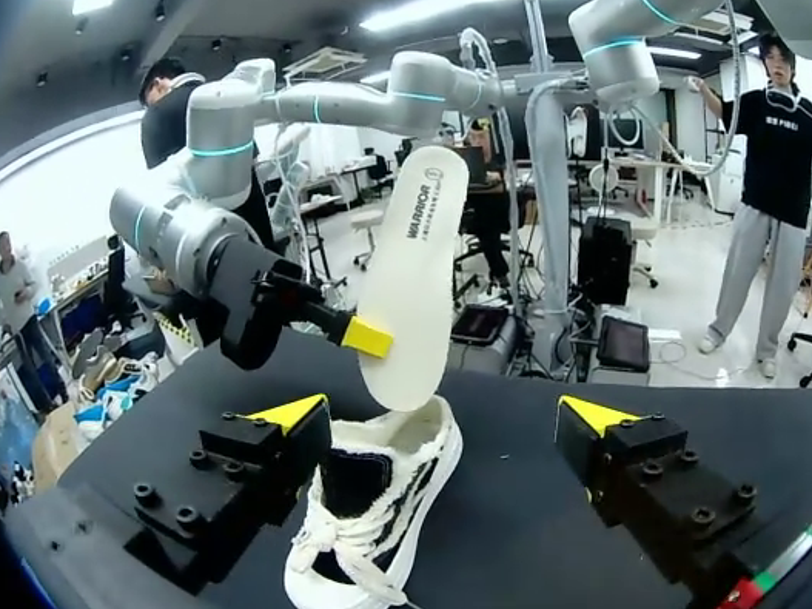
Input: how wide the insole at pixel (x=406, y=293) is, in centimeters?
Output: approximately 7.3 cm
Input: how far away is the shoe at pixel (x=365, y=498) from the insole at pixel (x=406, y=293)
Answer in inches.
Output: approximately 6.7 in
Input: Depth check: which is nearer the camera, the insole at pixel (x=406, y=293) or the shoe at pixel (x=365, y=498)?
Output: the shoe
